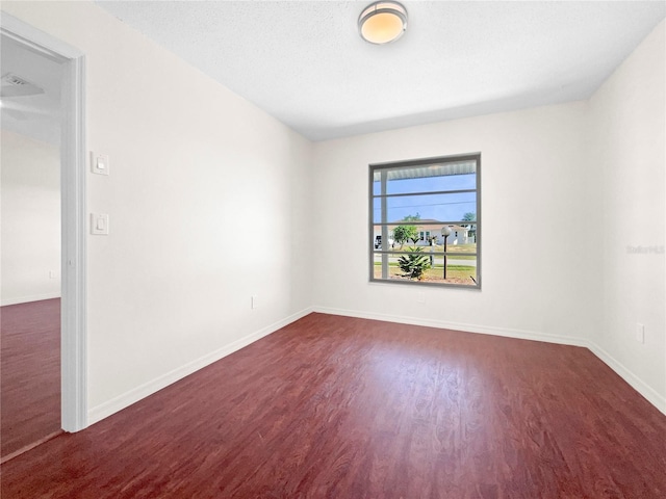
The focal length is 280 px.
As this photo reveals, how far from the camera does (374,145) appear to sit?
12.8 ft

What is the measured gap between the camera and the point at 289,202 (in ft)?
12.3

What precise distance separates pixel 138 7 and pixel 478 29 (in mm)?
2255

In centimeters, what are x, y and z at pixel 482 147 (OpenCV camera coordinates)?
(178, -123, 331)

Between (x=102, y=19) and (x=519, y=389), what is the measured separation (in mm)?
3831

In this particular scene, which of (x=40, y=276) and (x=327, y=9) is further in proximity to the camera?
(x=40, y=276)

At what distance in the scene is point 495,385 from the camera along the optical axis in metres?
2.15

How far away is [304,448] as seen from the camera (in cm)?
149

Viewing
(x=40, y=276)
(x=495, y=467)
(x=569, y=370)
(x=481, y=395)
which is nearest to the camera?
(x=495, y=467)

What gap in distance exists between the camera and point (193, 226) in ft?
7.87

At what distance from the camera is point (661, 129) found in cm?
189

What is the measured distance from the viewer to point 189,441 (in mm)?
1553

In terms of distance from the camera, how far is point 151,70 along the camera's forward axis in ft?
6.72

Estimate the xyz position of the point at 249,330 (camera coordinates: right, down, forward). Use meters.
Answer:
(-0.92, 0.88, 3.04)

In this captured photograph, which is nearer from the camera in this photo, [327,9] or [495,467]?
[495,467]

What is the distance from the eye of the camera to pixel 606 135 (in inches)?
102

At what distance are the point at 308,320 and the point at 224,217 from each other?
1.87 m

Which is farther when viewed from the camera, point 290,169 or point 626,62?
point 290,169

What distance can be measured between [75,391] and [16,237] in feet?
17.1

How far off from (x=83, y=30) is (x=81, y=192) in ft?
3.22

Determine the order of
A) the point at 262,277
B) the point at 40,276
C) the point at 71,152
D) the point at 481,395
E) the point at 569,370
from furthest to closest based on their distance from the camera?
the point at 40,276 → the point at 262,277 → the point at 569,370 → the point at 481,395 → the point at 71,152

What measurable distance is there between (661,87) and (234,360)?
3.88 m

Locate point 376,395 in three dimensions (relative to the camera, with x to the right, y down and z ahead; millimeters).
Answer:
(314, 1063, 2016)
